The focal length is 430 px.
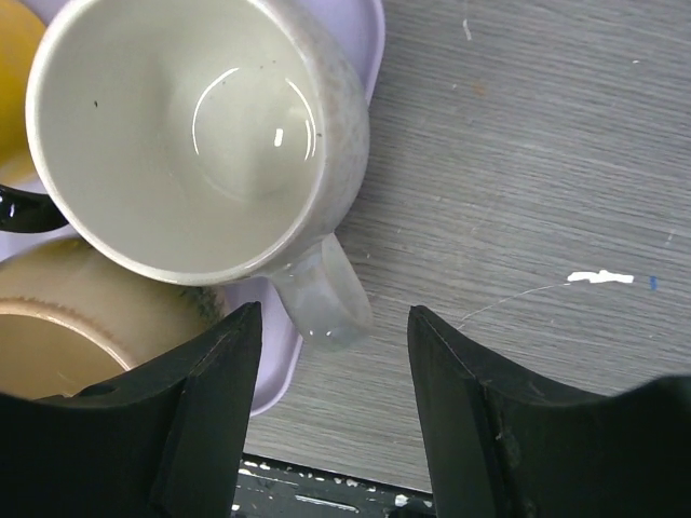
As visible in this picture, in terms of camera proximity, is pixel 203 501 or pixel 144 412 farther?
pixel 203 501

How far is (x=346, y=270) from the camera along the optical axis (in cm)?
13.7

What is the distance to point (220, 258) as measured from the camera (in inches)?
4.72

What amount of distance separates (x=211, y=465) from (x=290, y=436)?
15.9 cm

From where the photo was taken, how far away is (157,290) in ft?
0.492

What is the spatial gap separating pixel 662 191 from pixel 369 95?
5.53 inches

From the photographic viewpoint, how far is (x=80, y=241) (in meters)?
0.153

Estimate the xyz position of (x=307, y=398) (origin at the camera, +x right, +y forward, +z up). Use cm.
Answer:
(-1.8, 23.3, -7.4)

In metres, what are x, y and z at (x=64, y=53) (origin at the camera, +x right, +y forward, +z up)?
(-0.068, 0.104, 0.052)

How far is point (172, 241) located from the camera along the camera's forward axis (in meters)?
0.125

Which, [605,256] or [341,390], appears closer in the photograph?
[605,256]

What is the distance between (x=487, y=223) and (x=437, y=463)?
0.124 metres

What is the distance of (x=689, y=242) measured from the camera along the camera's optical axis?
0.648 ft

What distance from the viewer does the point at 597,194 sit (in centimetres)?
19.2

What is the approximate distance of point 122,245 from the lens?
0.117 m

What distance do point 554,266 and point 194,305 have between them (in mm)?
165

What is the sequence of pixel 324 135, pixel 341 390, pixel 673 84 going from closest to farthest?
1. pixel 324 135
2. pixel 673 84
3. pixel 341 390
